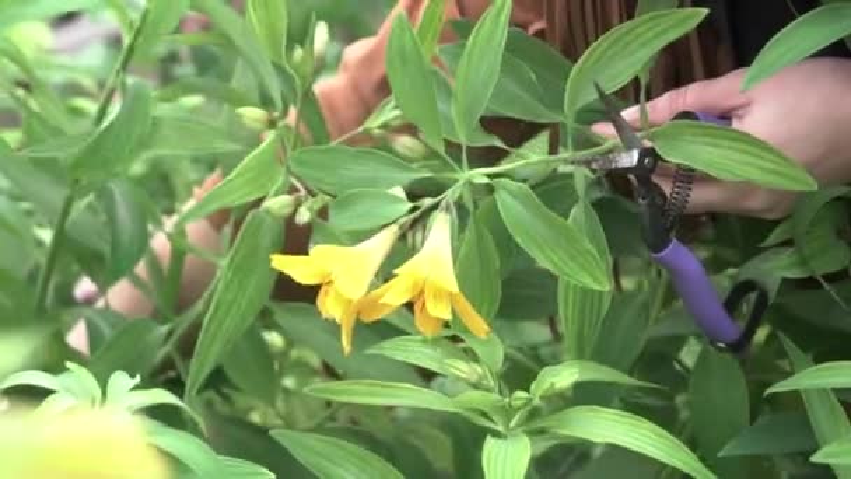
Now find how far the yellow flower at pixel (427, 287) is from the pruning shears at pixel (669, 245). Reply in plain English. The Euclidean distance from the pruning shears at pixel (669, 245) to the yellow flower at pixel (427, 287) measures 176 millimetres.
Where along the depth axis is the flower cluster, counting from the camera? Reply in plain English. The camera is separated from the flower cluster by 901 millimetres.
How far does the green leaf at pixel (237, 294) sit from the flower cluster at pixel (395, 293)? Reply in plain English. A straight line from the flower cluster at pixel (395, 293) to the green leaf at pixel (237, 294) would be 159 millimetres long.
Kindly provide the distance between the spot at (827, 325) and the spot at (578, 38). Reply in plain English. The vector from the spot at (827, 325) to the spot at (578, 38) has a length of 240 millimetres.
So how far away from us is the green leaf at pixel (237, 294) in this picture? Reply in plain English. The camera sees the green leaf at pixel (237, 294) at a depth of 1034 millimetres.
